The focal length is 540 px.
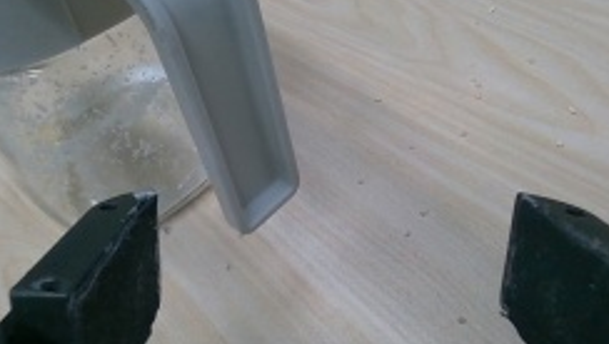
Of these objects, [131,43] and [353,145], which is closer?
[131,43]

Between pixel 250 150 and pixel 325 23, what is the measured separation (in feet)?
0.41

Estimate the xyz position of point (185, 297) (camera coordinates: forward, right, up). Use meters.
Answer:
(0.152, -0.034, -0.036)

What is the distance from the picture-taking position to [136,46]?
5.12 inches

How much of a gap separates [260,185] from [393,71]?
0.10 metres

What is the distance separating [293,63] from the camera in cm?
21.8

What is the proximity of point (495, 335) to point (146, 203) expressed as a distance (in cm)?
9.6

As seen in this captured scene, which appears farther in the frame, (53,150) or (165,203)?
(165,203)

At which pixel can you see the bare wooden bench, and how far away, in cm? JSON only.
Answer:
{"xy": [550, 61], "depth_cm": 20.5}

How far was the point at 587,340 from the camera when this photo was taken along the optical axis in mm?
77

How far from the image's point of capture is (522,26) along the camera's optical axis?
0.22 meters

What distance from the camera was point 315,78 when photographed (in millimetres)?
211

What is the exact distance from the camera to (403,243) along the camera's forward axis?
158 mm

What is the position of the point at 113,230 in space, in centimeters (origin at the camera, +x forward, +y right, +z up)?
(7.9, -2.8, -0.9)

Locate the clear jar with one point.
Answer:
(88, 130)

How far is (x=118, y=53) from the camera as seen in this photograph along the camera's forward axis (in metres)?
0.13

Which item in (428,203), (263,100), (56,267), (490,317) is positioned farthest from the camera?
(428,203)

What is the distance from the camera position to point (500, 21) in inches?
8.82
